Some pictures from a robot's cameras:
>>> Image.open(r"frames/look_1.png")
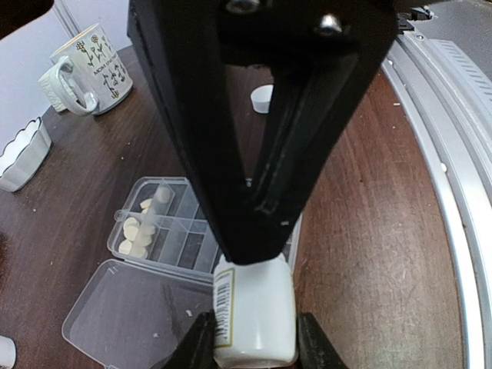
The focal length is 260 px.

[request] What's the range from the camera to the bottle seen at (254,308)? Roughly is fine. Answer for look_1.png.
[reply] ~0.08 meters
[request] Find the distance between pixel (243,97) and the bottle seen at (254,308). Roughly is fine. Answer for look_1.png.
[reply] ~0.22 meters
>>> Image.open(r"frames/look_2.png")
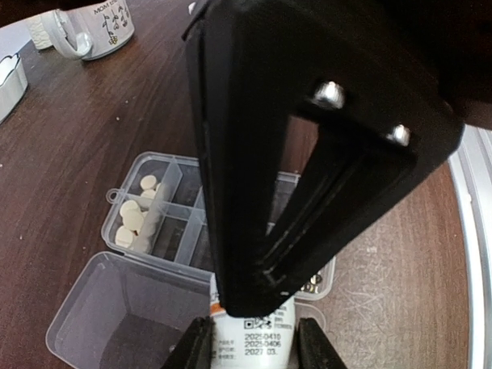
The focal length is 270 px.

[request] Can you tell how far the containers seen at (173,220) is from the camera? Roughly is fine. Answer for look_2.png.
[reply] ~0.16 meters
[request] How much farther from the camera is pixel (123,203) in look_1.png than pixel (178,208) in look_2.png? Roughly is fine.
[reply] 0.05 meters
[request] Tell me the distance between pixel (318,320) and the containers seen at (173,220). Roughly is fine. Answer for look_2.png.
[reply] ~0.10 meters
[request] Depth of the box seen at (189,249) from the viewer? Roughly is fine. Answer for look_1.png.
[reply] ~0.16 meters
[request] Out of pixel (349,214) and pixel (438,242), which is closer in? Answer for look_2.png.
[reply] Pixel (349,214)
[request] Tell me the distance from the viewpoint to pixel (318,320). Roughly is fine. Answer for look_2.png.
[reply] ~0.12 meters
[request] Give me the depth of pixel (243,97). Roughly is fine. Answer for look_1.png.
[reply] ~0.25 meters
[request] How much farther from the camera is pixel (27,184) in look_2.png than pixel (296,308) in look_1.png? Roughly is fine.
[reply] 0.06 meters
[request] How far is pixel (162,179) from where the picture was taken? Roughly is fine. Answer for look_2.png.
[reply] ~0.17 meters
